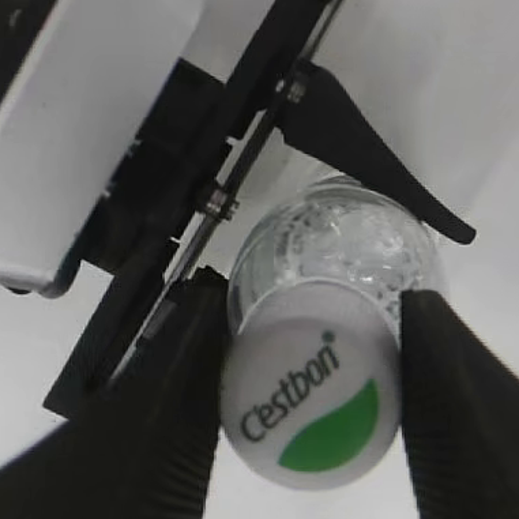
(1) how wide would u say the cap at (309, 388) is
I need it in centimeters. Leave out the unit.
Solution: 2.6
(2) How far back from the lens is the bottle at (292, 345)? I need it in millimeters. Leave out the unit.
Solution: 96
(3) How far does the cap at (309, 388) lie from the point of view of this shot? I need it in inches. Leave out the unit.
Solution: 3.8
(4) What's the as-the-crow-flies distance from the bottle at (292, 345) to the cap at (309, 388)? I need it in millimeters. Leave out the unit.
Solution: 7
